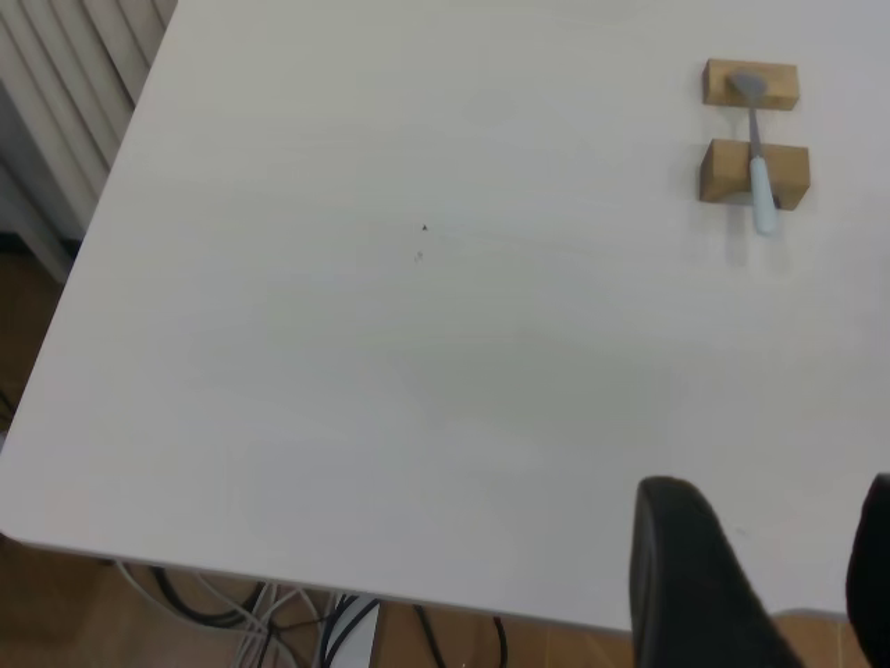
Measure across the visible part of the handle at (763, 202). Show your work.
Actual span ≈ 5.0 cm
Edge pixels: (760, 157), (766, 235)
Apparent span = √((766 - 760)² + (235 - 157)²) = 78 px
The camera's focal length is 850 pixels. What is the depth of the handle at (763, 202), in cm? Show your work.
Depth = focal length × actual span / apparent span = 850 × 5.0 / 78 = 54.5 cm
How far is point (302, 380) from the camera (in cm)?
51.2
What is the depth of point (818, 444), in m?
0.488
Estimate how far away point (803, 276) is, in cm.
53.7
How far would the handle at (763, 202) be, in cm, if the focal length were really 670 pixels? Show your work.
Depth = focal length × actual span / apparent span = 670 × 5.0 / 78 = 42.9 cm
